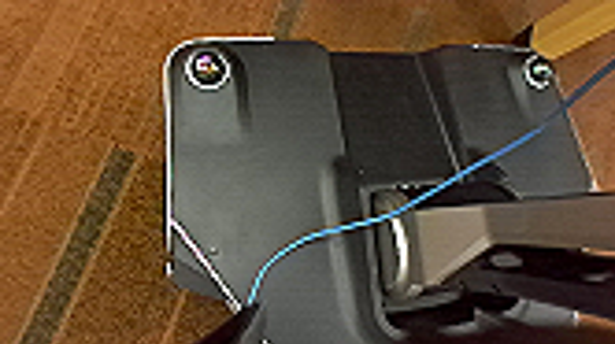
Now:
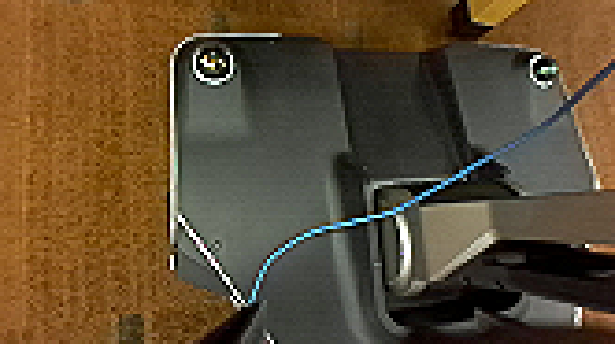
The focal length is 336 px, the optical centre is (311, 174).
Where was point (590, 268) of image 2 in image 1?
on the gripper
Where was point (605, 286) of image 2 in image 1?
on the gripper
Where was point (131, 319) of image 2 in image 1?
[124, 154]
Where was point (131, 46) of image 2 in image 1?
out of view
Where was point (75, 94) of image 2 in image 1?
out of view
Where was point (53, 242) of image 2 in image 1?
[94, 60]
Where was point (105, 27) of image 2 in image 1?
out of view
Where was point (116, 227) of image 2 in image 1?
[149, 73]
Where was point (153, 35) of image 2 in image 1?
out of view
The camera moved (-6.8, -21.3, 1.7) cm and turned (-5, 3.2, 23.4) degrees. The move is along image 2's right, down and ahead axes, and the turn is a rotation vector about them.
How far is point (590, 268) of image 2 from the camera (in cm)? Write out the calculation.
Match in image 1: it moves with the camera, so can't triangulate
Estimated depth ≈ 26.1 cm
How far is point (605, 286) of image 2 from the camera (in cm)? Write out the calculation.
Match in image 1: it moves with the camera, so can't triangulate
Estimated depth ≈ 24.3 cm
